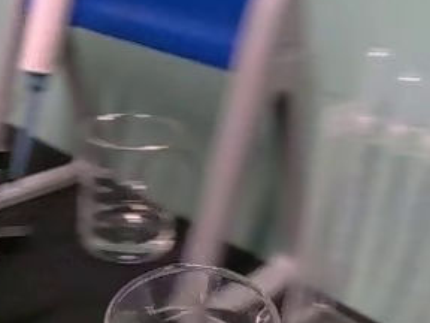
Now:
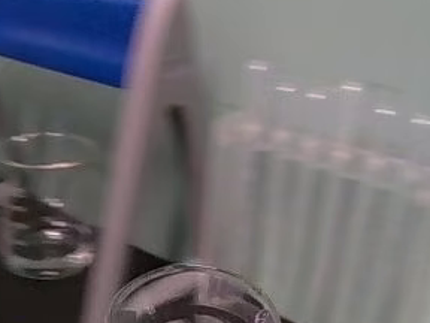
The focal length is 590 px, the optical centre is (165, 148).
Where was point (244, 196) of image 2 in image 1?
[349, 192]
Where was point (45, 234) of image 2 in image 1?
[125, 217]
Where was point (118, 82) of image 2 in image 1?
[225, 64]
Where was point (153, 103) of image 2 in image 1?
[261, 88]
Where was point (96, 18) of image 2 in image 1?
out of view
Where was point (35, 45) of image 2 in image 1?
[133, 22]
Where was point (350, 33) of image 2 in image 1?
out of view
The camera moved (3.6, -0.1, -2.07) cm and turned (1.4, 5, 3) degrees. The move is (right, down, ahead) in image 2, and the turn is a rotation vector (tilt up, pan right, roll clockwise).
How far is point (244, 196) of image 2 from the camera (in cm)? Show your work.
Match in image 1: (349, 192)
Lens distortion: small
Corrected for the turn = (349, 192) rotated by (-1.4, -5, -3) degrees = (297, 197)
Disparity in x = 297 - 244 = 53 px
Pixels from centre = 297 - 165 = 132 px
Depth = (focal length * move right - pixels from centre * move ahead) / disparity = (590 * 3.6 - 132 * (-2.07)) / 53 = (2124 - (-273.24)) / 53 = 2397.24 / 53 = 45.2 cm
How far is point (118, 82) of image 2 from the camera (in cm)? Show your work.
Match in image 1: (225, 64)
Lens distortion: small
Corrected for the turn = (225, 64) rotated by (-1.4, -5, -3) degrees = (169, 77)
Disparity in x = 169 - 118 = 51 px
Pixels from centre = 169 - 165 = 4 px
Depth = (focal length * move right - pixels from centre * move ahead) / disparity = (590 * 3.6 - 4 * (-2.07)) / 51 = (2124 - (-8.28)) / 51 = 2132.28 / 51 = 41.8 cm
